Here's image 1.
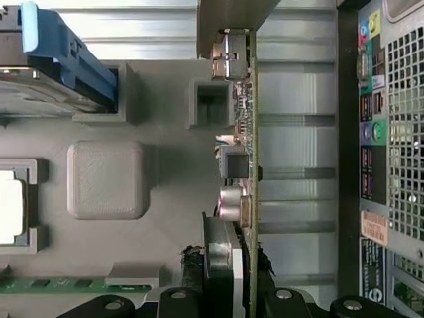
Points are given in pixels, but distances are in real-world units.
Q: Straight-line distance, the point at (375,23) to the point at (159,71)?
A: 14.8 cm
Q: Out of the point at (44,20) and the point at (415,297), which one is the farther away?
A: The point at (415,297)
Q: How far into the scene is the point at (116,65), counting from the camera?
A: 24.0 cm
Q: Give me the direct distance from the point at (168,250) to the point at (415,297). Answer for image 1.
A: 16.0 cm
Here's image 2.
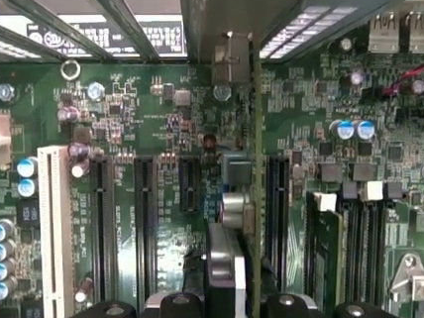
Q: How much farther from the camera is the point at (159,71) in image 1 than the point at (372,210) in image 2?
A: 9.9 cm
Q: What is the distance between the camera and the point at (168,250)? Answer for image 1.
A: 28.3 cm
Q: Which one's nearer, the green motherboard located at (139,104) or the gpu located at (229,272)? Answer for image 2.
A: The gpu
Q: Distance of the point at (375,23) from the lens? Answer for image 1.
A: 24.7 cm
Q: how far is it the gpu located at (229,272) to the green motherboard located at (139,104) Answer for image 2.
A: 9.3 cm
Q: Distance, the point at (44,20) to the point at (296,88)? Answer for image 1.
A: 20.4 cm
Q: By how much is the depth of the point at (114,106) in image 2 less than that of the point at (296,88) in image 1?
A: 11.0 cm
